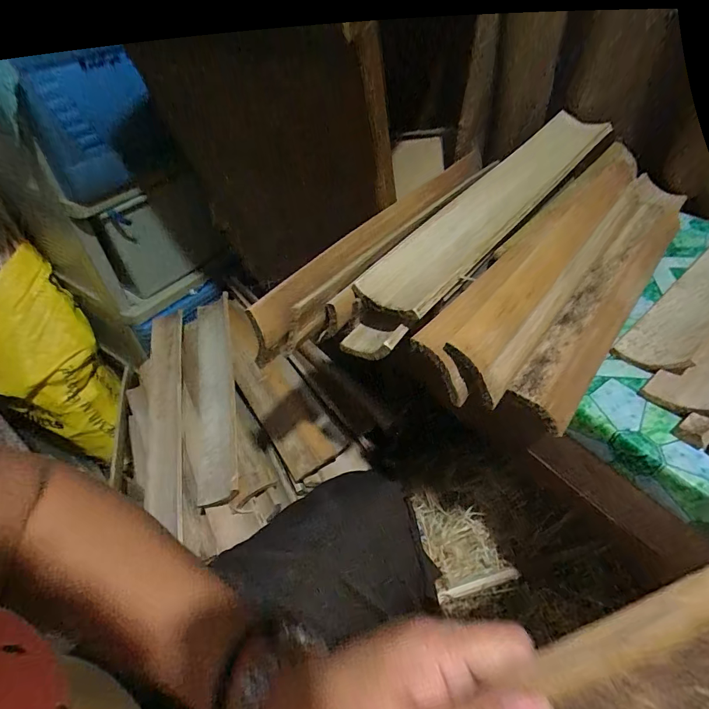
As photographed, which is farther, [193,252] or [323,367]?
[193,252]

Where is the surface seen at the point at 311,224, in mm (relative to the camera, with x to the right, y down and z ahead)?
(-76, -228, 721)

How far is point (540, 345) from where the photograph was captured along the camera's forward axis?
0.369 meters

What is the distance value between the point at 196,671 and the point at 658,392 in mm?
393

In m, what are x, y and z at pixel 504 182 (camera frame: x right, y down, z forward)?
(0.173, -0.200, 0.478)

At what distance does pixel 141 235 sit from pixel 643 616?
80.0 cm

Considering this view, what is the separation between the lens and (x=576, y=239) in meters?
0.416

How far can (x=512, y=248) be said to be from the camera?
1.324ft

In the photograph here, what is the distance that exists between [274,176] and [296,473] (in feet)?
1.335

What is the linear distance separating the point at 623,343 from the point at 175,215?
72.4cm

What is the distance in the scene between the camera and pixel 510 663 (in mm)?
174

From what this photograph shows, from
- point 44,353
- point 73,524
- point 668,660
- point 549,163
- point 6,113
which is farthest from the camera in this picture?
point 44,353

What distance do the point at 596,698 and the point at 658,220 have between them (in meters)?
0.572

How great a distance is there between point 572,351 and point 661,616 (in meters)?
0.250

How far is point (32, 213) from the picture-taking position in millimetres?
733

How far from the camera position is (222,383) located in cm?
70.9

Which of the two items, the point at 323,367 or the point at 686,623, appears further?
the point at 323,367

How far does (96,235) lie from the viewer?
0.700 metres

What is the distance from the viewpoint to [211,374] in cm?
73.0

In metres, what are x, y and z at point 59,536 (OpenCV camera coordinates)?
(-0.171, 0.106, 0.239)

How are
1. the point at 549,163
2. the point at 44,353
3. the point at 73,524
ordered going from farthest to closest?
the point at 44,353
the point at 549,163
the point at 73,524

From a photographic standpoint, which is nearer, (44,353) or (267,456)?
(267,456)

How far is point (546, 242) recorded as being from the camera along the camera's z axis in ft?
1.329
